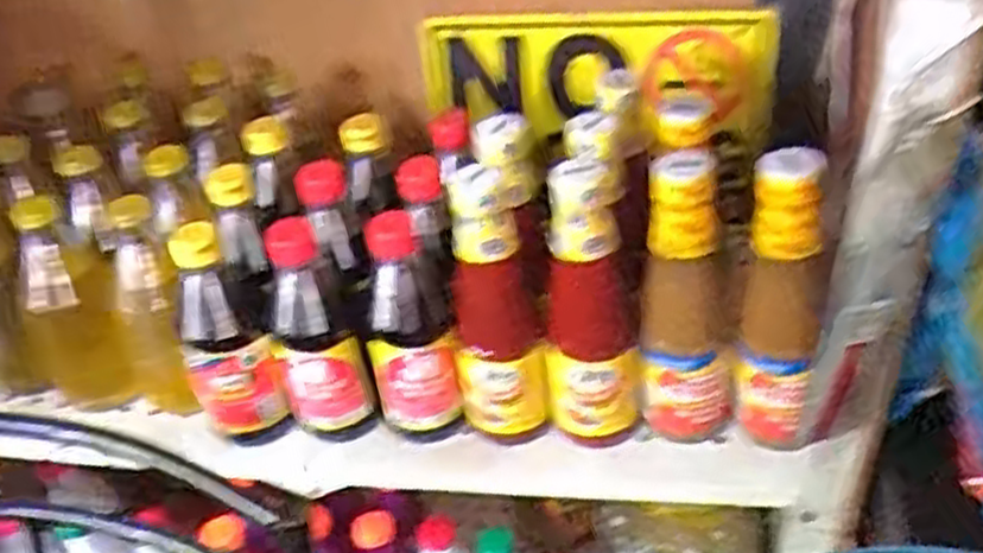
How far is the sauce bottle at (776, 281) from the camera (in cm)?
59.5
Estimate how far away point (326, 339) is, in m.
0.615
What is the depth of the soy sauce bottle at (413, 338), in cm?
63.4
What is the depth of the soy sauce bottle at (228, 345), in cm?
63.5
